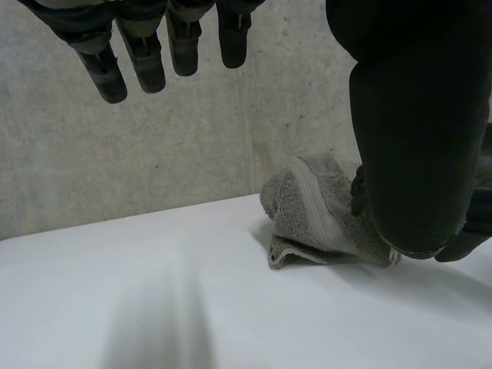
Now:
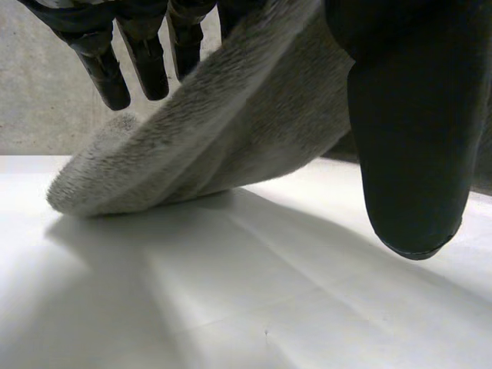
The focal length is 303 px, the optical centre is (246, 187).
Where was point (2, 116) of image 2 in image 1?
[185, 177]
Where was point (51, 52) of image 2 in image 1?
[212, 121]
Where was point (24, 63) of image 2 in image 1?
[196, 134]
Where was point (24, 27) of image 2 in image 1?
[193, 107]
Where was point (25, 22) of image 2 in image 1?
[194, 103]
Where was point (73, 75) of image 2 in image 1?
[228, 134]
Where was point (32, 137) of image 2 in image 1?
[205, 189]
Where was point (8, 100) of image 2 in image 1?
[187, 164]
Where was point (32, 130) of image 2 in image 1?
[204, 183]
